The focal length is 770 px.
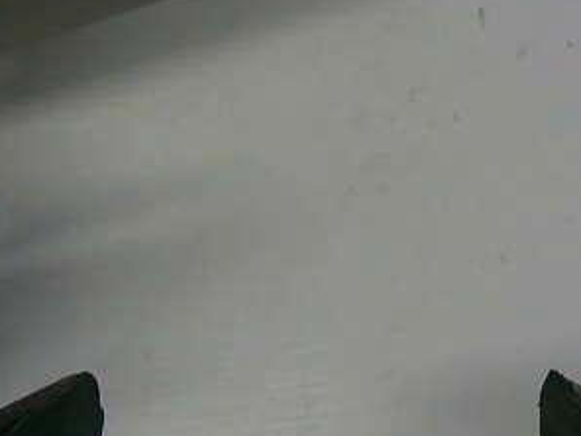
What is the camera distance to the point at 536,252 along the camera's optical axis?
0.944ft

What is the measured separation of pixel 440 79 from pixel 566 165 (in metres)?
0.070

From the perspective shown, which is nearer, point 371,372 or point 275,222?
point 371,372

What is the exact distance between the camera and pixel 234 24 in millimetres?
394

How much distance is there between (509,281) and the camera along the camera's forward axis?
0.285 metres

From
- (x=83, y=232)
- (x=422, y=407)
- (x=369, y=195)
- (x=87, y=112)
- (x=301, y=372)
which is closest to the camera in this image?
(x=422, y=407)

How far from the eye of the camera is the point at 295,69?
369mm

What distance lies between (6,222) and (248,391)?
156 millimetres

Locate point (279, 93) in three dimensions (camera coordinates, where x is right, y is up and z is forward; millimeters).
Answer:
(-4, 56, 364)

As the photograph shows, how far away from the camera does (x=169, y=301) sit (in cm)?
32.7

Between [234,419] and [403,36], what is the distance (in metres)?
0.188

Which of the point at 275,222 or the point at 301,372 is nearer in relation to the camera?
the point at 301,372

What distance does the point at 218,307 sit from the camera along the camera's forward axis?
318 mm

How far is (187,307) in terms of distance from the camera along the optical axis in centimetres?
32.3

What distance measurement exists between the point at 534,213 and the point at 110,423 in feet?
0.614

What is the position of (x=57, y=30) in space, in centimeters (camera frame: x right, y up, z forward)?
(-12.3, 9.9, 43.2)

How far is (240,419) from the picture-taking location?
291 millimetres

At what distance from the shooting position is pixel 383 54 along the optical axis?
0.358 m

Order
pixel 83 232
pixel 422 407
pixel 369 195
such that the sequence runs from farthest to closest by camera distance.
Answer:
pixel 83 232, pixel 369 195, pixel 422 407

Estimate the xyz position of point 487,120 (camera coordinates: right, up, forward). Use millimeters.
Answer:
(83, 40, 323)

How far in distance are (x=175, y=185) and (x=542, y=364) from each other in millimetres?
180

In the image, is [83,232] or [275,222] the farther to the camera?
[83,232]

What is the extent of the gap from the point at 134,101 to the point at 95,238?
75 mm
